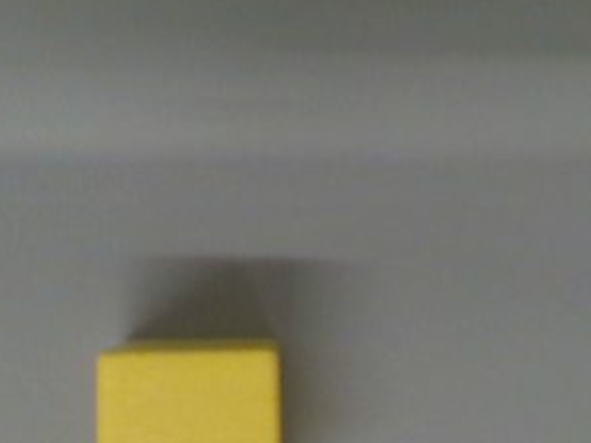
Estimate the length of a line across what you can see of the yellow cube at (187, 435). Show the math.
Actual span ≈ 4.4 cm
Endpoints: (99, 437), (279, 434)
Apparent span = sqrt((279 - 99)^2 + (437 - 434)^2) = 180 px
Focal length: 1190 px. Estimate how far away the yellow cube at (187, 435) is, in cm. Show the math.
Distance from the camera = focal length * actual span / apparent span = 1190 * 4.4 / 180 = 29.1 cm
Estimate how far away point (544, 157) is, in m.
0.331
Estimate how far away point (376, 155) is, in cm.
33.1
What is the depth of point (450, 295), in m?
0.332
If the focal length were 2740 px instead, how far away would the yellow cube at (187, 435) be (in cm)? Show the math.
Distance from the camera = focal length * actual span / apparent span = 2740 * 4.4 / 180 = 67.0 cm
